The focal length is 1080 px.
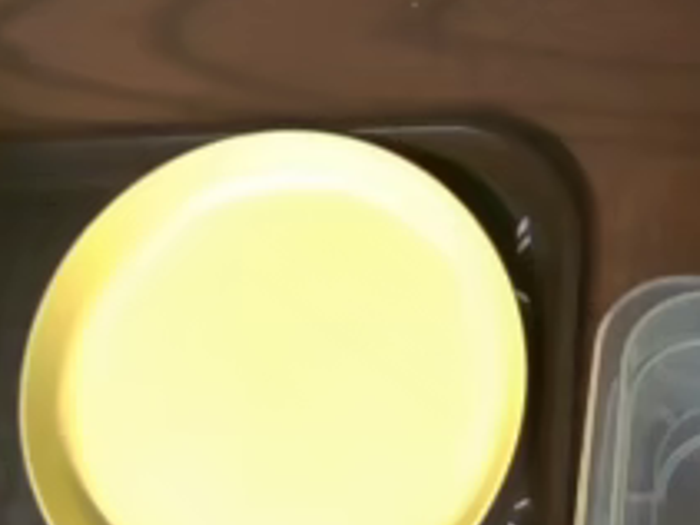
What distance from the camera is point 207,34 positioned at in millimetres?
450

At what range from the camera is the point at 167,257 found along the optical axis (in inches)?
16.40

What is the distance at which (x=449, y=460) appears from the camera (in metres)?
0.365

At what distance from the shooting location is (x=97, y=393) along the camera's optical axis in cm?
40.5

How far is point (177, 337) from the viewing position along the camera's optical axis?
1.330 ft

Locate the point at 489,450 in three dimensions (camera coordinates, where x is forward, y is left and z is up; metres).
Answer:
(0.361, -0.046, -0.063)

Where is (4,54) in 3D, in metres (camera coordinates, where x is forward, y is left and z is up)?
(0.474, 0.153, 0.091)

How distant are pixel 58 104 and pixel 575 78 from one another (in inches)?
8.28

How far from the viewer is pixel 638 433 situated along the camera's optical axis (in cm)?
34.9

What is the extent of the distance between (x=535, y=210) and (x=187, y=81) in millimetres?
153

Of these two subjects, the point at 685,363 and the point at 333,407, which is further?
the point at 333,407

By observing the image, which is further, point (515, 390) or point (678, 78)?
point (678, 78)

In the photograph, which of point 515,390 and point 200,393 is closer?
point 515,390

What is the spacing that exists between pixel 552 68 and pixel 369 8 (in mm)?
76

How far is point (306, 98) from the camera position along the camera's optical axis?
0.429 metres

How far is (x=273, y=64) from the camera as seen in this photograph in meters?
0.438

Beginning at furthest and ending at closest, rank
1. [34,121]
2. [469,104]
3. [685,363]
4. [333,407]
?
1. [34,121]
2. [469,104]
3. [333,407]
4. [685,363]

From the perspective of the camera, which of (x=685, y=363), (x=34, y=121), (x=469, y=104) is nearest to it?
(x=685, y=363)

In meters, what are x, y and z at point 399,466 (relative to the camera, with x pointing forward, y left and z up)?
(0.369, -0.016, -0.070)

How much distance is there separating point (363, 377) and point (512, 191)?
3.31 inches

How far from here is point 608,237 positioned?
0.382m

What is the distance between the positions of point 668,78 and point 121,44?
0.217 metres

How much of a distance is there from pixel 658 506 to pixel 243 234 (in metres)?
0.177
